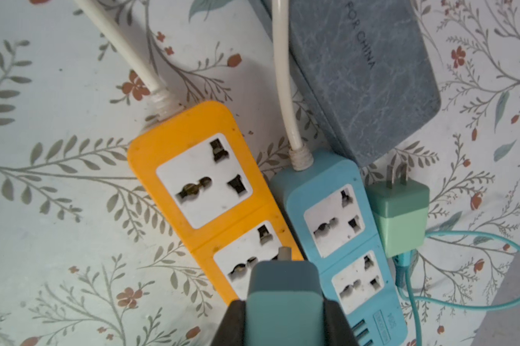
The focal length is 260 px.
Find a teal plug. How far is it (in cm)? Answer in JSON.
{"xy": [398, 200], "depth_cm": 17.8}
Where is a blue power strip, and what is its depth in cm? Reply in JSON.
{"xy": [301, 188], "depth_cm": 14.2}
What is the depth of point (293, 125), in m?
0.15
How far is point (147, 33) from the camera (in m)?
0.13
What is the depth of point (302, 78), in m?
0.14
